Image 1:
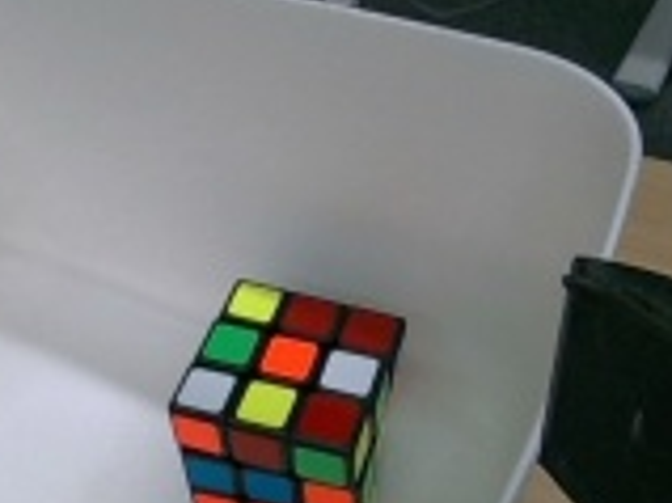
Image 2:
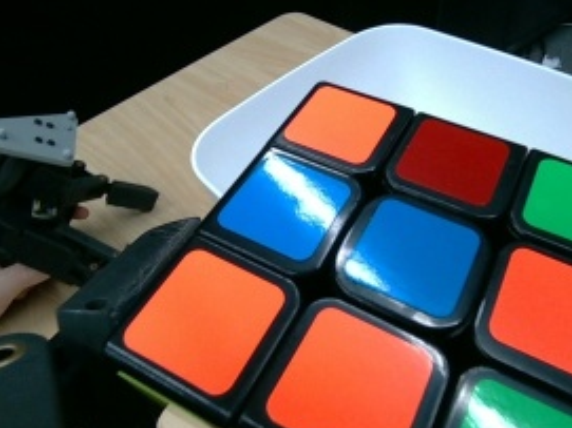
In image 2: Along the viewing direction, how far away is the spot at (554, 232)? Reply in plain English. Depth: 7 cm.
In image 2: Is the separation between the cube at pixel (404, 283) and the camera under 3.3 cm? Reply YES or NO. NO
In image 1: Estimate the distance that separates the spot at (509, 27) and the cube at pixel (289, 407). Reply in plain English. That's roughly 152 cm.
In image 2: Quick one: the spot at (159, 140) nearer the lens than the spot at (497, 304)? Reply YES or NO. NO
